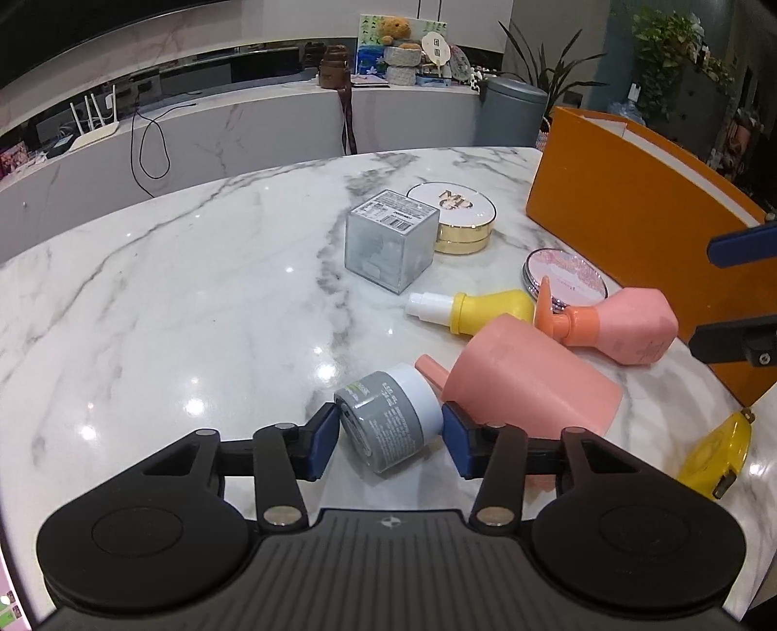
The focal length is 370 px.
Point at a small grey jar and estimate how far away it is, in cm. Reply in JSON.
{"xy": [389, 418], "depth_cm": 13.4}
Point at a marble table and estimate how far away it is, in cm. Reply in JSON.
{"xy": [170, 290], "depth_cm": 22.7}
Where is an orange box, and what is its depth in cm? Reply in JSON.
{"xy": [632, 232], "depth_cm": 24.3}
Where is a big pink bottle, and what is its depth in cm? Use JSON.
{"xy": [530, 384], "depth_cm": 13.8}
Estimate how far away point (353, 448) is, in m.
0.166
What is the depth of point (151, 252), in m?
0.255
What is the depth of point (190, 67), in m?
0.971
